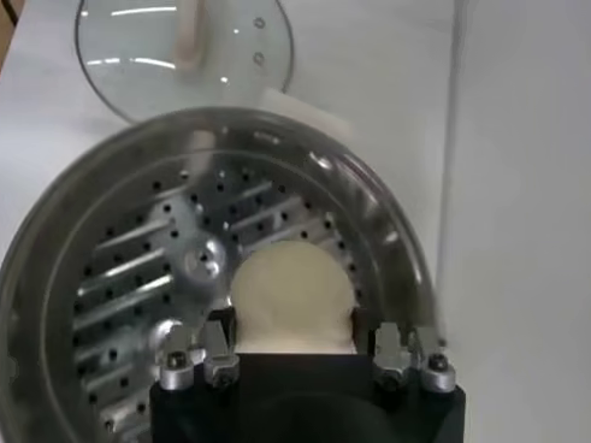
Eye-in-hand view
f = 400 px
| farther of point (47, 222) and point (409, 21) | point (409, 21) |
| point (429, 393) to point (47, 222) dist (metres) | 0.250 |
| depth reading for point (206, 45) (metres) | 0.505 |
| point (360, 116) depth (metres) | 0.561 |
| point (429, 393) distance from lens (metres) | 0.148 |
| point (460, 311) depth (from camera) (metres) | 0.492 |
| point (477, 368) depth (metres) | 0.445 |
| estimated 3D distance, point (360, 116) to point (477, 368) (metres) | 0.351 |
